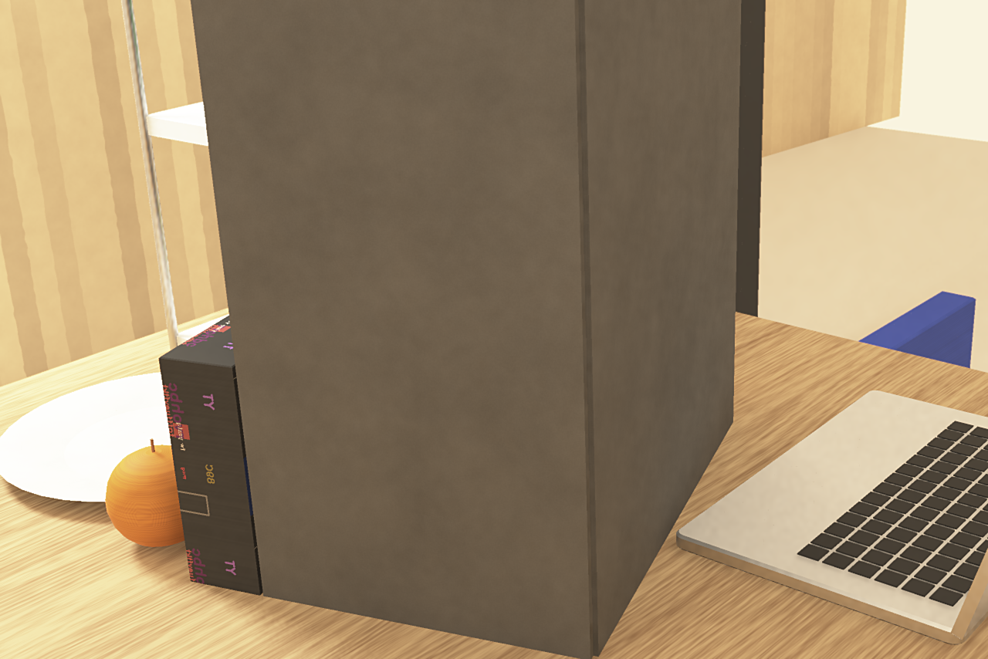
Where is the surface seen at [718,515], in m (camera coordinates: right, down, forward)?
(0.164, 0.136, 1.000)

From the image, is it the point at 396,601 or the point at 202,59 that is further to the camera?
the point at 396,601

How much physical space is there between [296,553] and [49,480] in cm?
29.1

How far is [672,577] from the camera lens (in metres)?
0.946

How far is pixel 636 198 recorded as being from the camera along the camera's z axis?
84.0 cm

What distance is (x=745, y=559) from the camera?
943 mm

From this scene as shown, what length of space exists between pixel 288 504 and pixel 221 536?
6.6cm

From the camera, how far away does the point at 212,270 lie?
12.665ft

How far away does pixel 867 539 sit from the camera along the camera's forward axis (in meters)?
0.957

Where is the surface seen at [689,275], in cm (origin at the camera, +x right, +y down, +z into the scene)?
(14.0, -3.8, 98.3)

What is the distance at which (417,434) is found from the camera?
84.9cm

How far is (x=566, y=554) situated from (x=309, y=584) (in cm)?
19.5

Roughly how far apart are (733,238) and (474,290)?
37.3 cm

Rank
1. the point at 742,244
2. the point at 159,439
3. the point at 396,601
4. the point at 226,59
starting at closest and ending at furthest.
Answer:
the point at 226,59 → the point at 396,601 → the point at 159,439 → the point at 742,244

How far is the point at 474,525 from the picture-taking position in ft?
2.809

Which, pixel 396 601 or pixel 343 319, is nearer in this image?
pixel 343 319

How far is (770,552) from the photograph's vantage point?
0.947m

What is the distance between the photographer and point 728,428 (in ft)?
3.799

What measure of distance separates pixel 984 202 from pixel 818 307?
122.1cm

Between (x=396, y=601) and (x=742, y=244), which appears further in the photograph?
(x=742, y=244)

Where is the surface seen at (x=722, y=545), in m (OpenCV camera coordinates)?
(0.160, 0.152, 0.959)

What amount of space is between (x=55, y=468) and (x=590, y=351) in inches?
21.73

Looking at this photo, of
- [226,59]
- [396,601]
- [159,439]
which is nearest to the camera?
[226,59]
